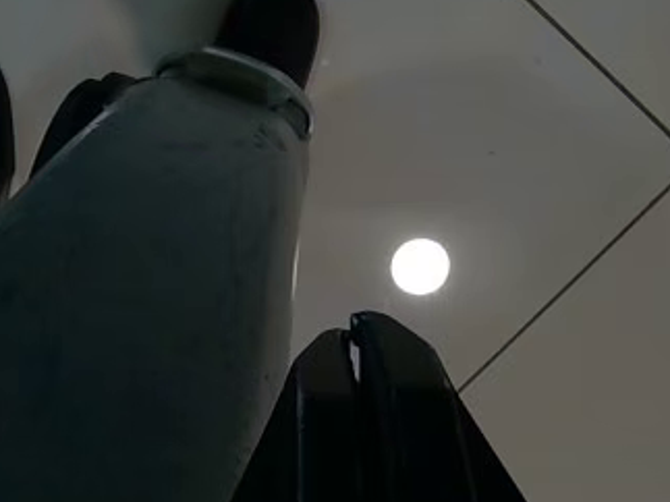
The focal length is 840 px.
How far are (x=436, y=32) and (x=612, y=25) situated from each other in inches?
4.69

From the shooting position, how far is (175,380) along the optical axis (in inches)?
4.49

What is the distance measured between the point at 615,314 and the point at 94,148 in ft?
1.857

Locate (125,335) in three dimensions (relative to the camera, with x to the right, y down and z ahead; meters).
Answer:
(-0.029, 0.012, 0.116)

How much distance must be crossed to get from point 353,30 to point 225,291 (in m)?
0.467

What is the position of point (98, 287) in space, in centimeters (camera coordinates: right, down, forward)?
(-3.5, 0.5, 12.1)

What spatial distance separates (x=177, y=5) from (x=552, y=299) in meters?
0.353

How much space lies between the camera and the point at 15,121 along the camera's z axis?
1.911ft

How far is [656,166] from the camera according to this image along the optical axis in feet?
2.041

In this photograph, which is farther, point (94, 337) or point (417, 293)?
point (417, 293)

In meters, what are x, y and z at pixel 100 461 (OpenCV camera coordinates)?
(-0.027, 0.025, 0.098)

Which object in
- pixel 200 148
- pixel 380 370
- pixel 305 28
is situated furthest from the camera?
pixel 305 28

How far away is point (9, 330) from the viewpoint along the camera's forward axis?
11.0cm

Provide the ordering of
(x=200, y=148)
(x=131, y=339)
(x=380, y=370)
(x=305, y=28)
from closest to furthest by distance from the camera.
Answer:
(x=380, y=370) → (x=131, y=339) → (x=200, y=148) → (x=305, y=28)

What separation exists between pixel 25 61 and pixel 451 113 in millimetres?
300

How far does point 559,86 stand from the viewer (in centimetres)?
59.8

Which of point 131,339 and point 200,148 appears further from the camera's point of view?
point 200,148

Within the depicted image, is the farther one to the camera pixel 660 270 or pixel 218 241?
pixel 660 270

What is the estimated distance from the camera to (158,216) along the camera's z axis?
0.462 feet

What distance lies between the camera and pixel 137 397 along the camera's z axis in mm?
108

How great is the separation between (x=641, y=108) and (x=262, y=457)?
58.4cm

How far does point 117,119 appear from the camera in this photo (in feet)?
0.594

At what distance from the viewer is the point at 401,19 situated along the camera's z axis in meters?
0.575
